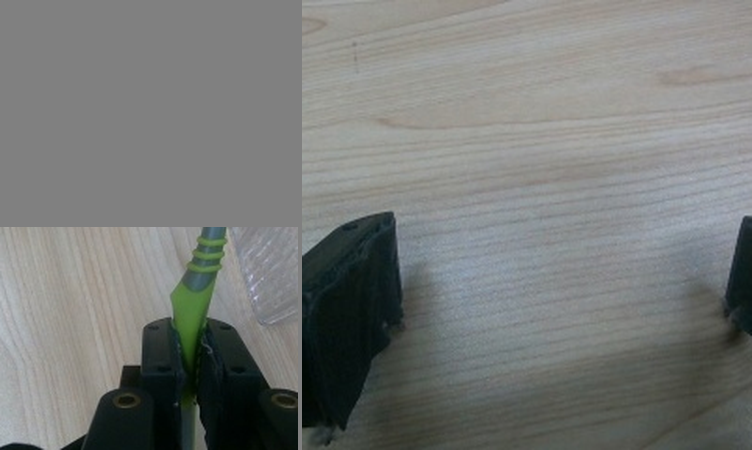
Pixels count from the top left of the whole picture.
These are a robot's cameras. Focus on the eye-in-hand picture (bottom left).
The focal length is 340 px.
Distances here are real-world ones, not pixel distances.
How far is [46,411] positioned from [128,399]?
0.107m

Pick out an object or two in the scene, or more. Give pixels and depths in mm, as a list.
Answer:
- toothbrush [197, 289]: 92 mm

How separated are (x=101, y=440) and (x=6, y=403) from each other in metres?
0.122

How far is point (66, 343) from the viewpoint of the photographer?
177 millimetres

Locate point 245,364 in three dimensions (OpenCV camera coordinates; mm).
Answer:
(23, 6, 80)

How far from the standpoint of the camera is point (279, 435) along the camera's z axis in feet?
0.204

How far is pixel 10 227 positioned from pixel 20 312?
0.050m

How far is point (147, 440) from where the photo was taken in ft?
0.202

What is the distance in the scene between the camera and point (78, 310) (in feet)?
0.596

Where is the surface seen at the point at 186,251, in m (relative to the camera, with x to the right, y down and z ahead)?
(0.022, -0.051, 0.198)

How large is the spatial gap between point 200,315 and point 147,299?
0.095 m

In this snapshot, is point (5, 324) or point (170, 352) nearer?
point (170, 352)

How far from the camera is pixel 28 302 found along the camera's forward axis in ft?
0.587

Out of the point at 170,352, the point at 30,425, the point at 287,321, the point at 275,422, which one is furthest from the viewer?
the point at 287,321

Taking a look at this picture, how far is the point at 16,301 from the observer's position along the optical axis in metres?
0.178

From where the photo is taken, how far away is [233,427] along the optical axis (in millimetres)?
79

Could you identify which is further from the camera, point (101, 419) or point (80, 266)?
point (80, 266)

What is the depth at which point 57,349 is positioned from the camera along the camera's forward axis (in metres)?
0.175
